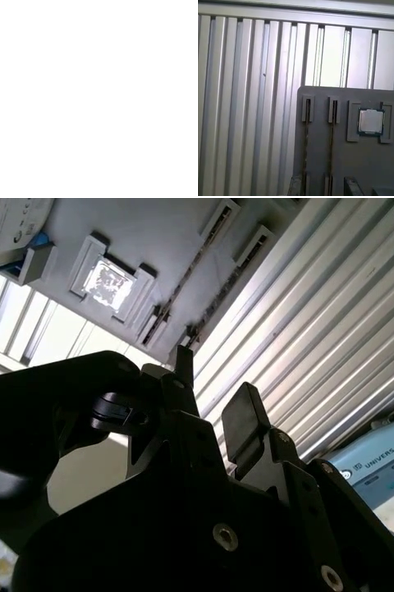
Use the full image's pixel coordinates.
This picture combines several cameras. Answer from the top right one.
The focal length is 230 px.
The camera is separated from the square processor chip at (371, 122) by 31.8 centimeters.
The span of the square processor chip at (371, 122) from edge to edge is 3.3 centimeters.
